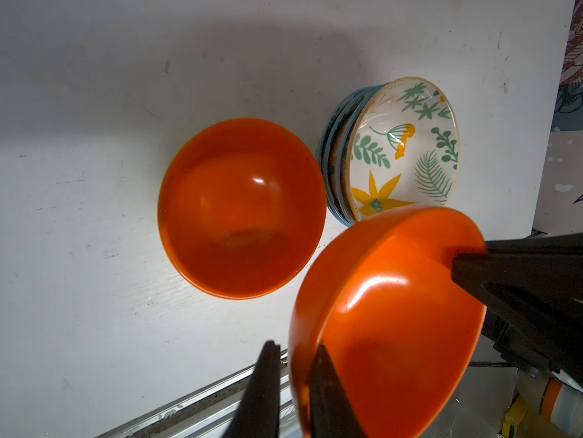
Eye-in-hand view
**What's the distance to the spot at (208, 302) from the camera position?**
approximately 24.2 centimetres

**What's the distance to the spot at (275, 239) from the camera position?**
approximately 20.6 centimetres

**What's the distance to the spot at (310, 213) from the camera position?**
approximately 18.8 centimetres

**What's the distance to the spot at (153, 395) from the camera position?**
approximately 23.8 centimetres

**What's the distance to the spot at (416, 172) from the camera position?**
approximately 23.2 centimetres

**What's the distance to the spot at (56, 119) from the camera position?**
approximately 16.7 centimetres

